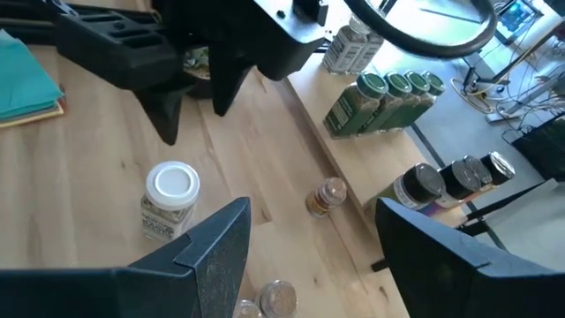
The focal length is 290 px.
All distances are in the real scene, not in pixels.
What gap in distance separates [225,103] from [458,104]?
2.934 m

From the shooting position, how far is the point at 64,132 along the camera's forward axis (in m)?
0.344

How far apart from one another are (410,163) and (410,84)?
143 mm

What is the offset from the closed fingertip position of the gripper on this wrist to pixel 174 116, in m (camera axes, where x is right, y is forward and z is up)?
(-0.093, 0.098, 0.050)

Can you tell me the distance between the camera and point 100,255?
0.952ft

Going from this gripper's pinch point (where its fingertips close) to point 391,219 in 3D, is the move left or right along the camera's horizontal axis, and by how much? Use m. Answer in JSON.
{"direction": "right", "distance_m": 0.023}

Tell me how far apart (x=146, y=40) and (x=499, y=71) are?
150.77 inches

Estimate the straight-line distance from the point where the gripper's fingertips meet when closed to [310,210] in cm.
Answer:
31.0

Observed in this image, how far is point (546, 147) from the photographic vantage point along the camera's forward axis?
8.080 ft

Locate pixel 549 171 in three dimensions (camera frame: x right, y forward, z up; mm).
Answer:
(2261, 2444, -103)

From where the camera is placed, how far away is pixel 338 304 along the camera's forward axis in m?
0.358

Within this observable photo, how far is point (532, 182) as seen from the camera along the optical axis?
235.8cm

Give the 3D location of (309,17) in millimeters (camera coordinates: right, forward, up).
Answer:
(14, 187, 94)

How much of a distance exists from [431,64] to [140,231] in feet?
10.682

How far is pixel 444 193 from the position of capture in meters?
0.347

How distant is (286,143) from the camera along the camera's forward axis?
47.3cm

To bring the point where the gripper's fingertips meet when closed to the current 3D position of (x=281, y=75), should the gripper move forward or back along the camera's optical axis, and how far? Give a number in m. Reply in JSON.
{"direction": "forward", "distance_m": 0.069}

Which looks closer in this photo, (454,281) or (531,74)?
(454,281)

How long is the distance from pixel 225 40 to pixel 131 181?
24.1cm

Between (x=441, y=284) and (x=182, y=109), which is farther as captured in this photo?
(x=182, y=109)

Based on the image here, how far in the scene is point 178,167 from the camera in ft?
0.850

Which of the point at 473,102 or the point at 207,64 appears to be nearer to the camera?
the point at 207,64

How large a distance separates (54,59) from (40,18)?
0.068 m

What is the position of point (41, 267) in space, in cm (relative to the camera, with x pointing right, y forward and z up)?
(-23.4, 26.8, -10.2)

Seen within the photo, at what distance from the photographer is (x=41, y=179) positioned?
1.009 feet

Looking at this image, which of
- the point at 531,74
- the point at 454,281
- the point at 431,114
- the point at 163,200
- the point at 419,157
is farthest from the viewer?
the point at 531,74

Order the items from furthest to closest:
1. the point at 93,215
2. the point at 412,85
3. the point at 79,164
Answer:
the point at 412,85, the point at 79,164, the point at 93,215
